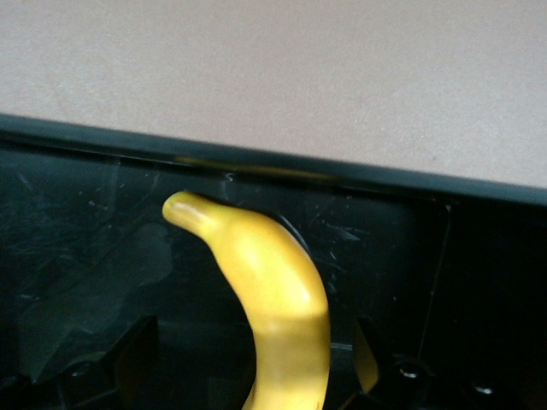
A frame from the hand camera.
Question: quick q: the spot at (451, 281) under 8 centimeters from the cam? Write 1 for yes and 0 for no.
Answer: 0

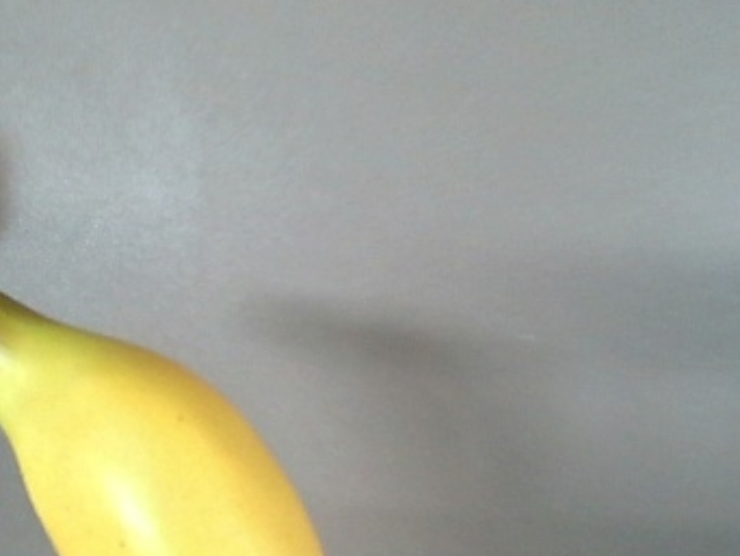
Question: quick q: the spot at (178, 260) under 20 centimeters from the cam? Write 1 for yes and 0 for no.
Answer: 0

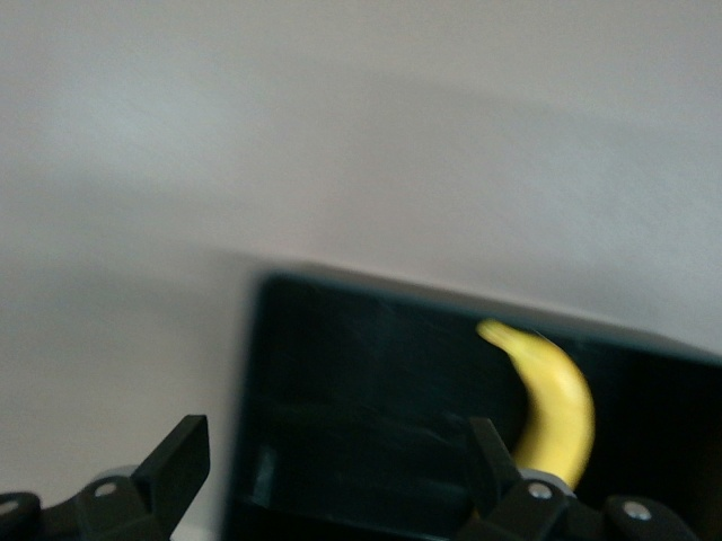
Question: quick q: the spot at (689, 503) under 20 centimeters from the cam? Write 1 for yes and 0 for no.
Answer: 0

